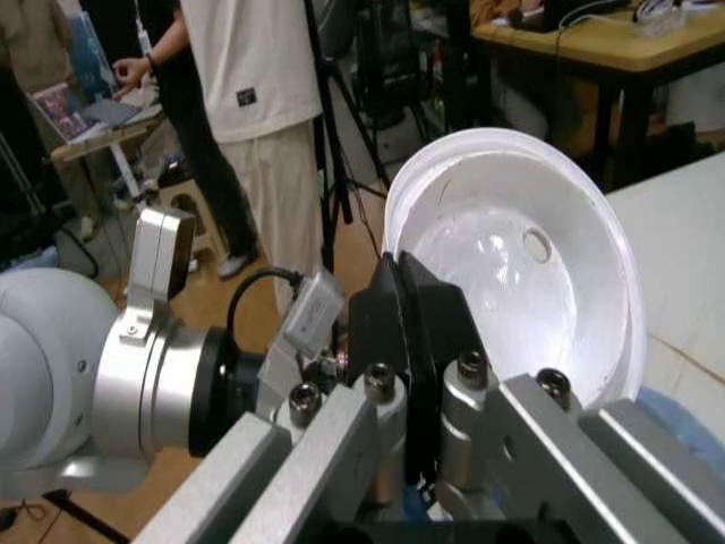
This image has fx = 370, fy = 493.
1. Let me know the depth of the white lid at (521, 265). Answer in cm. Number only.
18.3
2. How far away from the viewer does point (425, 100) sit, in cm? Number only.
254.1
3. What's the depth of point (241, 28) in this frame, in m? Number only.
0.883
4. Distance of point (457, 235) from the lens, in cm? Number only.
18.6
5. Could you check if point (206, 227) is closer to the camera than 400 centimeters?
Yes
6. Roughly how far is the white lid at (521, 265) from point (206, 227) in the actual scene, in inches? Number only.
87.7
